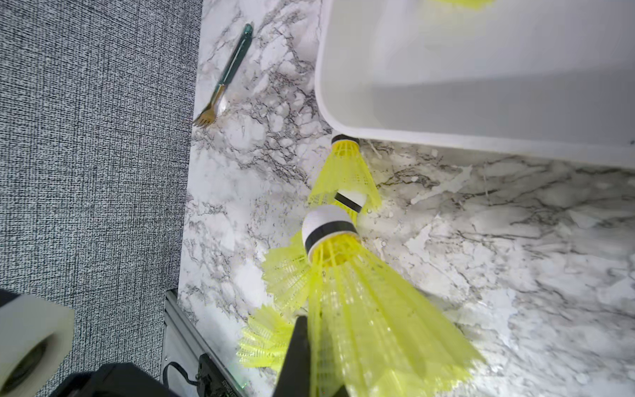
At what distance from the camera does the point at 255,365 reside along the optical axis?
0.252 metres

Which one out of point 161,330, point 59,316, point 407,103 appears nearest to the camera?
point 59,316

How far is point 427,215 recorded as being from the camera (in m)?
0.192

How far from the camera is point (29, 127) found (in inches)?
14.77

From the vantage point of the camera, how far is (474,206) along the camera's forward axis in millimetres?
172

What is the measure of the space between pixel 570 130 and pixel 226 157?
0.399 m

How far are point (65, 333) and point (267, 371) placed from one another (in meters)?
0.278

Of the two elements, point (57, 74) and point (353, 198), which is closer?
point (353, 198)

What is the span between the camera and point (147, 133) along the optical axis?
1.635 feet

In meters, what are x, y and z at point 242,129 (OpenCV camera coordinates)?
(-0.121, -0.103, 0.372)

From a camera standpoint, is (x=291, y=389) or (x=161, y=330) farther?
(x=161, y=330)

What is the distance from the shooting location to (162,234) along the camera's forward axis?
1.806 ft

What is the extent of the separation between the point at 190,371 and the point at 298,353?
0.546 metres

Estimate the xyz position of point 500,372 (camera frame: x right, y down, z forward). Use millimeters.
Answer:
(119, 106, 160)

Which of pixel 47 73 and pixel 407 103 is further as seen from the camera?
pixel 47 73

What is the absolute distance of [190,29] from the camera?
20.85 inches

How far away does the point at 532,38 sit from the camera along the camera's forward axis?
0.152m

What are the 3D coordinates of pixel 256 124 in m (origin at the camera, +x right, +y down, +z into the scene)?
(-0.091, -0.103, 0.346)

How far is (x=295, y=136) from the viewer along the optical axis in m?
0.292

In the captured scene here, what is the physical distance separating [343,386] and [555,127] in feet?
0.591

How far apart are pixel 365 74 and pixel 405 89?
3.9 centimetres

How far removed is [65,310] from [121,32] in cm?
56.8

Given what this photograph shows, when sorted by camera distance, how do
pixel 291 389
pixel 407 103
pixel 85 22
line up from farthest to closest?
1. pixel 85 22
2. pixel 407 103
3. pixel 291 389
